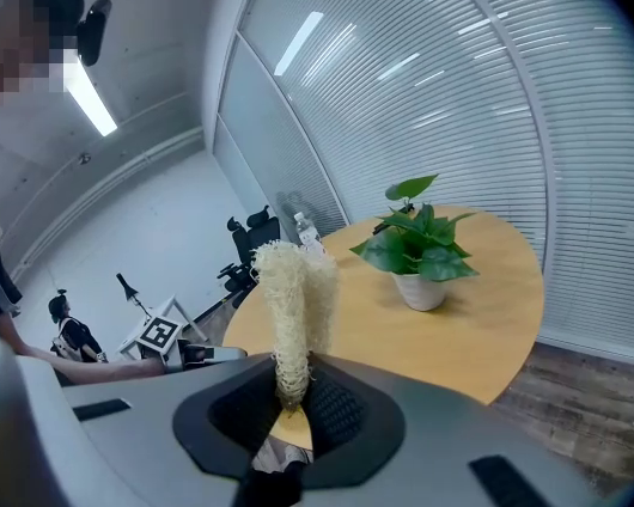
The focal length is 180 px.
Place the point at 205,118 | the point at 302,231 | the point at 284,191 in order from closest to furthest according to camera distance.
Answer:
the point at 302,231 < the point at 284,191 < the point at 205,118

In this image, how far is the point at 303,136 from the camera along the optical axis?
1.15 metres

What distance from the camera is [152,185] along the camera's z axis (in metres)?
2.40

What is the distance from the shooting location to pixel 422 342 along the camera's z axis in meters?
0.26

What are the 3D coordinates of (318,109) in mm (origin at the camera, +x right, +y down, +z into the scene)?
(28, -852, 919)

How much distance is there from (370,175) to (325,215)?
60.8 centimetres

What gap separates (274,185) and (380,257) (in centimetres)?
188.9

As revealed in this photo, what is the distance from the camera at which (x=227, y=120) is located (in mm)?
1799

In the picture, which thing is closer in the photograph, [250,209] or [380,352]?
[380,352]

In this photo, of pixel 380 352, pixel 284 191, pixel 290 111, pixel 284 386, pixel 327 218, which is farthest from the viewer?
pixel 284 191

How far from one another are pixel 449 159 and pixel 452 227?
1.844 feet

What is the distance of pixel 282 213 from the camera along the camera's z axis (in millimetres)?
2150

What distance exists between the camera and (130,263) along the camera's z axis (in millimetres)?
2246

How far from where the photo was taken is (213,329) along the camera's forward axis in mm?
2374

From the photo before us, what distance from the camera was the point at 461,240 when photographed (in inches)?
16.93

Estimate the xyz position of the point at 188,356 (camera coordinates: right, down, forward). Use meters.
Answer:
(-0.210, 0.171, 0.227)

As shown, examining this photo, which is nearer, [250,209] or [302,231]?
[302,231]

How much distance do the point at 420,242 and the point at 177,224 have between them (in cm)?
362.9

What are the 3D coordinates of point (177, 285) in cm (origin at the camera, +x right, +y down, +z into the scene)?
(-253.2, 56.0, 270.1)

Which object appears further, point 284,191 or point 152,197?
point 152,197

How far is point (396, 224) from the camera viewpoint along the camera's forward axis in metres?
0.27

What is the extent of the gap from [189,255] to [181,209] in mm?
854

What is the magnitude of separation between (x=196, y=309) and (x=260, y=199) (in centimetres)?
238.9
